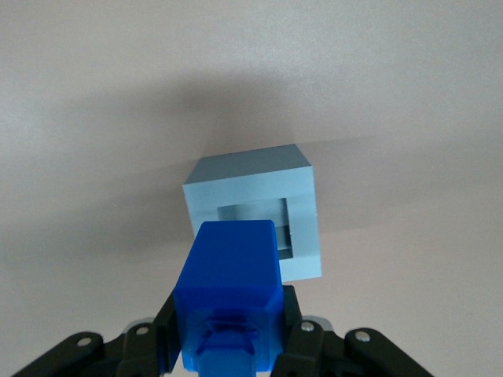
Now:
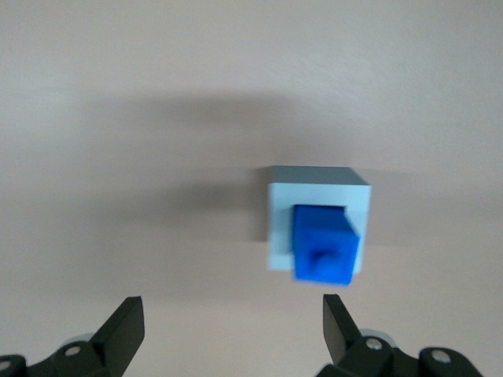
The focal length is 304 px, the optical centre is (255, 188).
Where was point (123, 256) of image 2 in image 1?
[51, 298]
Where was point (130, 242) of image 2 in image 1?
[55, 281]
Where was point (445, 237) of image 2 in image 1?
[427, 204]
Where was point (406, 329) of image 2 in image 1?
[401, 317]
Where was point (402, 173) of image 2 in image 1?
[360, 137]
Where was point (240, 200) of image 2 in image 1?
[170, 207]
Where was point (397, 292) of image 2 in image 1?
[382, 278]
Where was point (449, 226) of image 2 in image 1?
[429, 190]
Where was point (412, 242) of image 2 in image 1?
[389, 217]
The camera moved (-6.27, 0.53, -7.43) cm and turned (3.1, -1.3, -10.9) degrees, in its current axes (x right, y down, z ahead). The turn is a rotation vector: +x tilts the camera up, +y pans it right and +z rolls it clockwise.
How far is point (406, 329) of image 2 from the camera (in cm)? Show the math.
Same point in image 1: (401, 317)
Lens distortion: small
Without the rotation = (401, 317) rotated by (-3.1, 1.3, 10.9) degrees = (384, 366)
Shift in y = 366 − 329 = 37 px
Pixels from centre = 366 − 188 = 178 px
Depth = (focal length × move down − pixels from centre × move ahead) ÷ shift = (304 × 0.53 − 178 × (-7.43)) ÷ 37 = (161.12 − (-1322.54)) ÷ 37 = 1483.66 ÷ 37 = 40.1 cm
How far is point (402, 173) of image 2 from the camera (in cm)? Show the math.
Same point in image 1: (360, 137)
Lens distortion: small
Without the rotation = (360, 137) rotated by (-3.1, 1.3, 10.9) degrees = (373, 175)
Shift in x = 373 − 402 = -29 px
Pixels from centre = 373 − 255 = 118 px
Depth = (focal length × move right − pixels from centre × move ahead) ÷ shift = (304 × (-6.27) − 118 × (-7.43)) ÷ (-29) = (-1906.08 − (-876.74)) ÷ (-29) = -1029.34 ÷ (-29) = 35.5 cm
